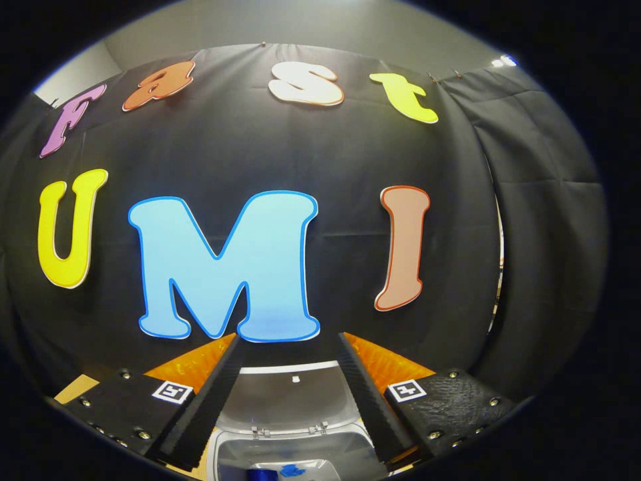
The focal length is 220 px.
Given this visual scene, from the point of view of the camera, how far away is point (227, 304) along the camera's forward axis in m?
0.30

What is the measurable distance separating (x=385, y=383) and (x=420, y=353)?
23.34 inches

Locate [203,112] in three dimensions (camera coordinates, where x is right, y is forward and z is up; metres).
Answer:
(-0.228, 0.312, 0.308)

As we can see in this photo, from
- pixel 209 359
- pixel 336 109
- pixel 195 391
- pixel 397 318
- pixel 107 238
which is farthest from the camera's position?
pixel 397 318

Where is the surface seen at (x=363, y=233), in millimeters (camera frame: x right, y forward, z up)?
(80, 386, 15)

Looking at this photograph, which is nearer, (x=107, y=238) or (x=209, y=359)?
(x=209, y=359)

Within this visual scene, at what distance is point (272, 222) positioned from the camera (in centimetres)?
32.6

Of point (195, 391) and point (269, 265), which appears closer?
point (195, 391)

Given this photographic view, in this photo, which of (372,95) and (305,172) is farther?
(372,95)

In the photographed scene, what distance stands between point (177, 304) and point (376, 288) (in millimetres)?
374

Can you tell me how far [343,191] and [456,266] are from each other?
1.294ft

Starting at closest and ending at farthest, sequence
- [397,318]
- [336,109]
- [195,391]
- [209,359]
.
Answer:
1. [195,391]
2. [209,359]
3. [336,109]
4. [397,318]

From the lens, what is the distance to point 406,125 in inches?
17.45

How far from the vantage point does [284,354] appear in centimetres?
34.4

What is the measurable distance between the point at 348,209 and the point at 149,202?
1.174 feet

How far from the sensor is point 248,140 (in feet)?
1.10

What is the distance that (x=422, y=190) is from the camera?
0.44 meters

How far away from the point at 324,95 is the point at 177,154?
0.36m

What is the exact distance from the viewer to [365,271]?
391 millimetres

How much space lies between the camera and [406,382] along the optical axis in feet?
0.23

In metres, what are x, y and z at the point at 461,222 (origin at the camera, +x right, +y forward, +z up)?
(0.394, 0.489, 0.058)

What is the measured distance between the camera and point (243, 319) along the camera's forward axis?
31.0cm

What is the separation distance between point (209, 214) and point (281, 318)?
0.23 m
